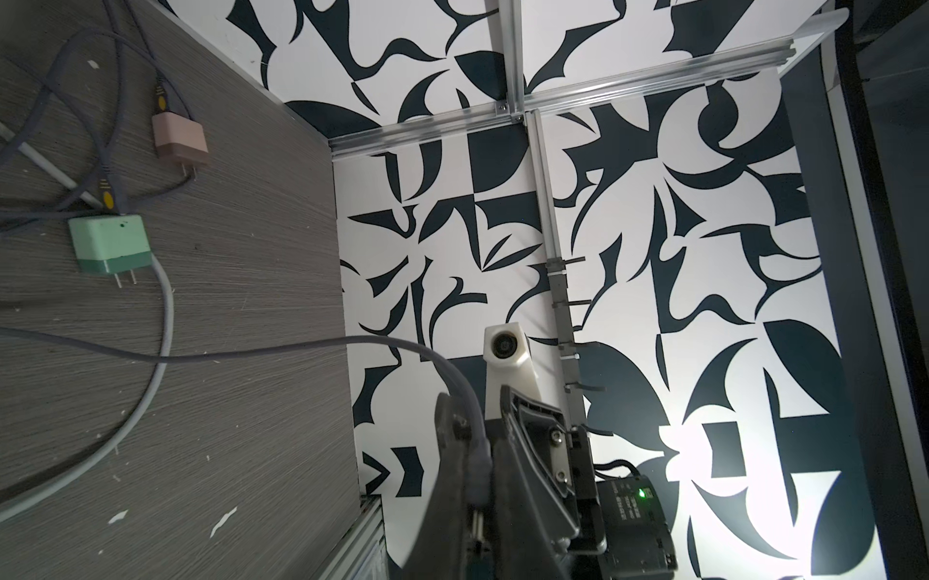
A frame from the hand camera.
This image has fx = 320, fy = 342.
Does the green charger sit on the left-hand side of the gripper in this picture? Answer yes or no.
yes

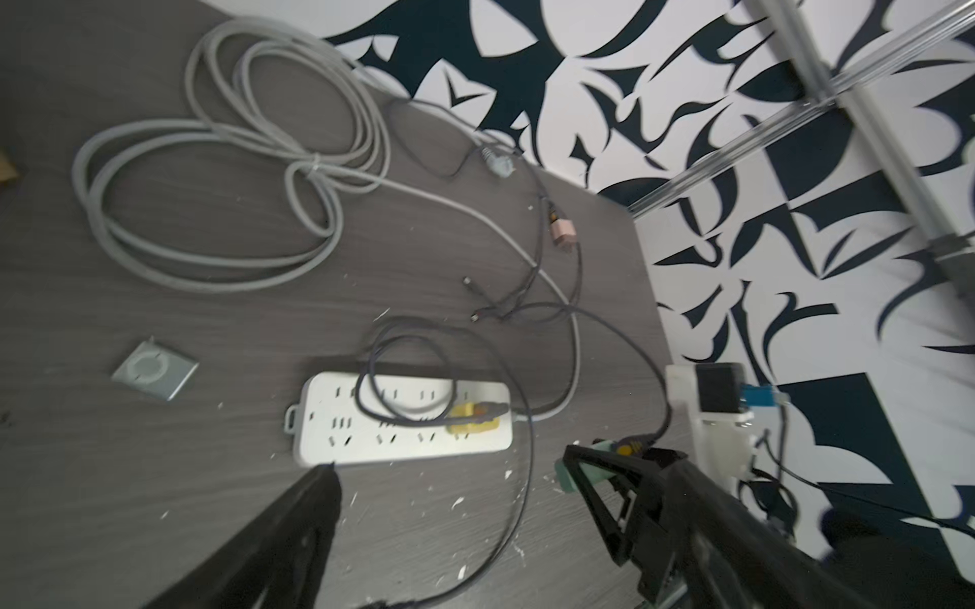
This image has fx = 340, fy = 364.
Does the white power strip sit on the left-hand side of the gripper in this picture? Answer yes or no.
yes

